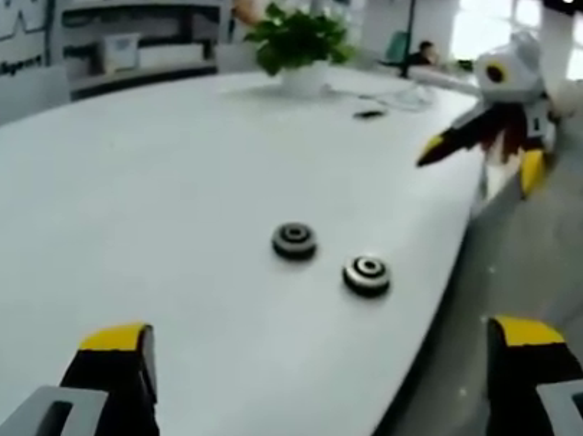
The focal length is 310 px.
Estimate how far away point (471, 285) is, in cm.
27.5
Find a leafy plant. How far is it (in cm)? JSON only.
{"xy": [295, 39], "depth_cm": 85.4}
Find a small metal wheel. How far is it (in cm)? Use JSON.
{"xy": [295, 239], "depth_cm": 28.4}
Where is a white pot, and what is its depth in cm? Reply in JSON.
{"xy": [304, 82], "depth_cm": 95.0}
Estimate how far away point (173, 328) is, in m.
0.196
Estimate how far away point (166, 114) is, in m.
0.703
